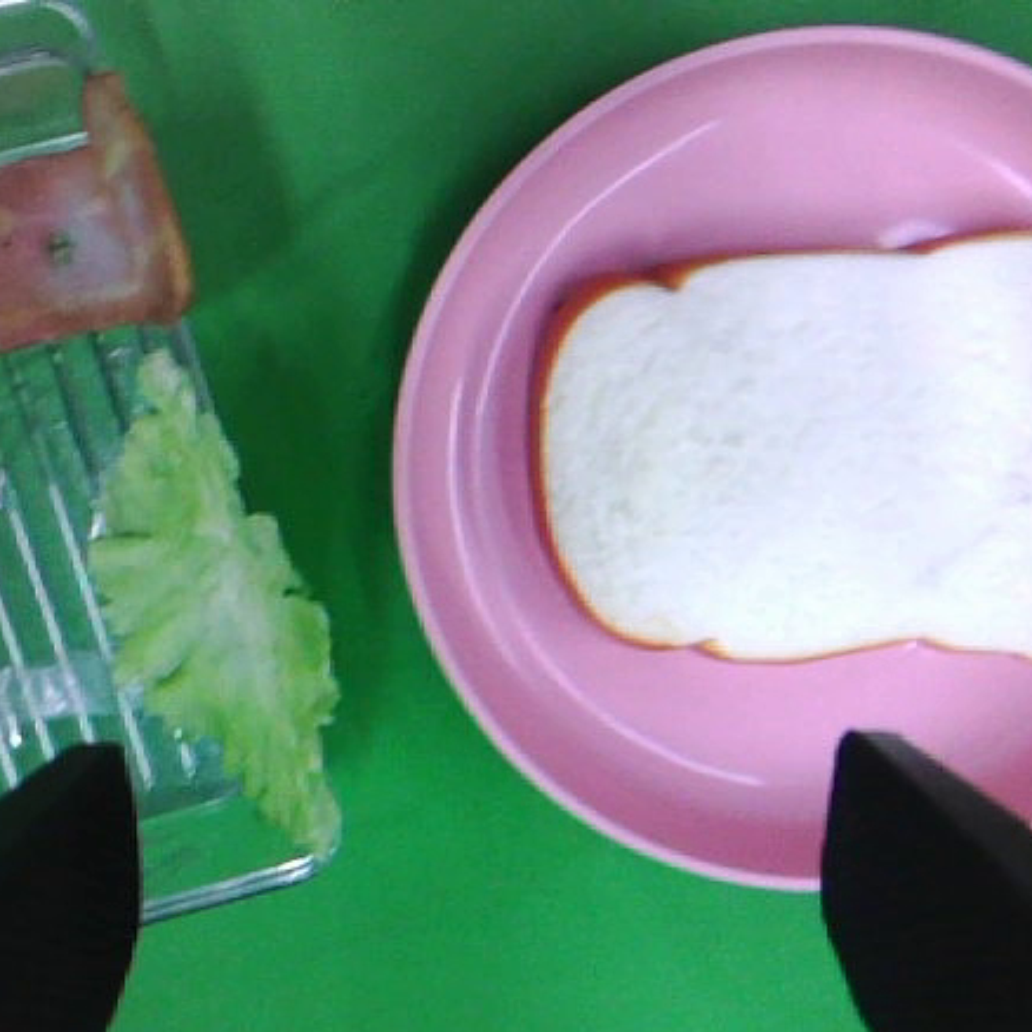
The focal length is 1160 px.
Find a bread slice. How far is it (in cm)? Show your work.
Position in the image: (814, 451)
Endpoints: (811, 255), (811, 656)
Span in the image = 656 - 255 = 401 px
Physical span ≈ 9.7 cm
Distance = focal length · physical span / span in the image = 1160 · 9.7 / 401 = 28.1 cm
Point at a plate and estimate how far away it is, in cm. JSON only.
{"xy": [462, 472], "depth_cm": 28.9}
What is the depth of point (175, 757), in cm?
30.4
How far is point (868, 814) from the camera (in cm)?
11.0
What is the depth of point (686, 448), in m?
0.278
